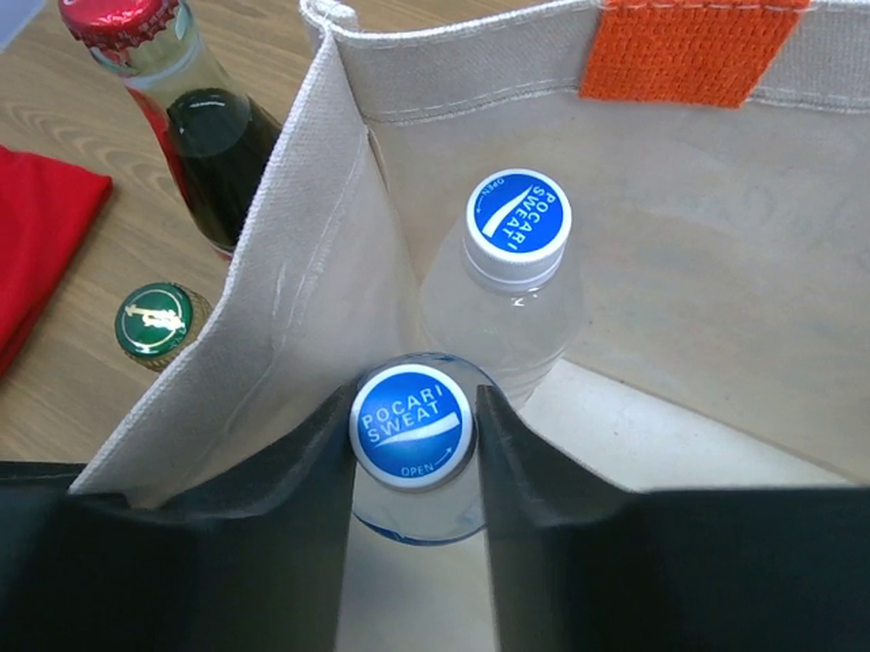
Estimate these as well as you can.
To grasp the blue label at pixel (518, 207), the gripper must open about 24 millimeters.
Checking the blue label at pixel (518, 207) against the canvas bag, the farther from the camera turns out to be the canvas bag.
